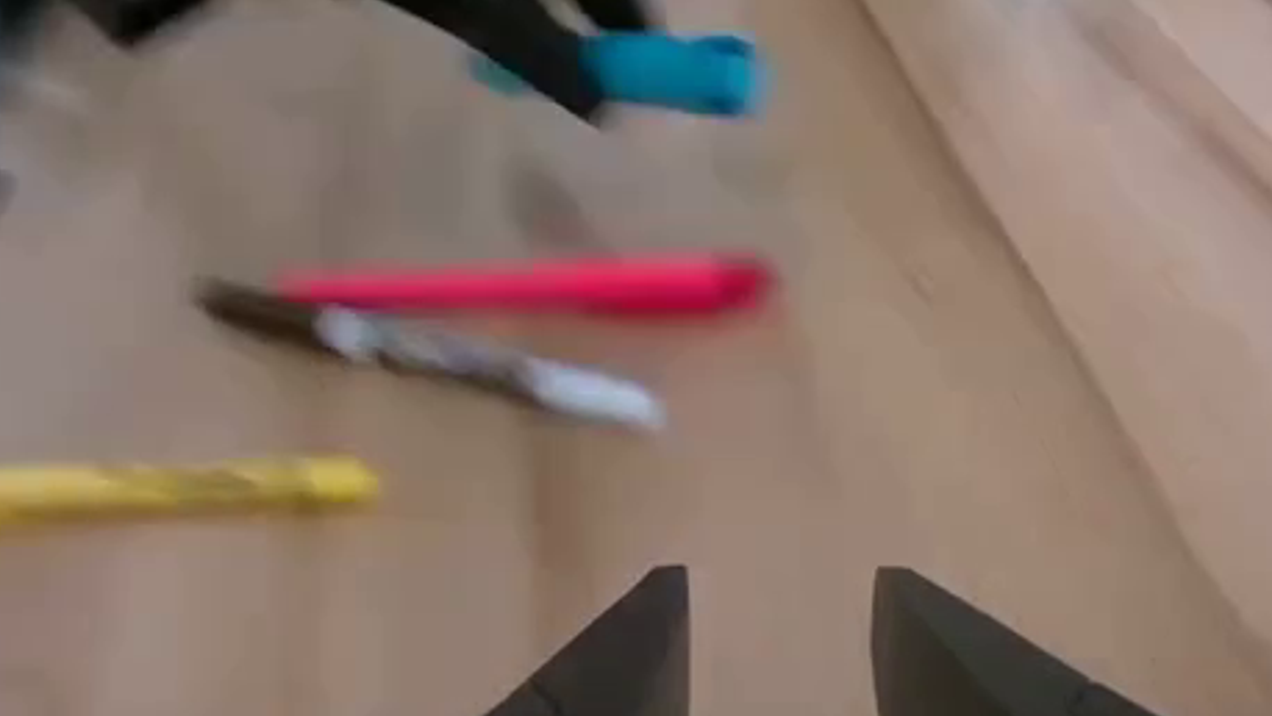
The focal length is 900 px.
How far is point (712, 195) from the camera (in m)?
0.27
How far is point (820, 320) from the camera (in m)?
0.23
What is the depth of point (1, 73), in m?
0.35
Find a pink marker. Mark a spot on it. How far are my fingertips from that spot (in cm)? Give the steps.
Where the fingertips would meet: pixel (789, 604), depth ≈ 10.9 cm
Pink marker: pixel (665, 284), depth ≈ 23.3 cm
Forward = object depth - fingertip depth = 23.3 - 10.9 = 12.4 cm
Right of the fingertips ≈ -2.0 cm
Down from the fingertips ≈ -6.2 cm
Straight-line distance = sqrt(forward^2 + right^2 + down^2) = sqrt(12.4^2 + (-2.0)^2 + (-6.2)^2) = 14.0 cm
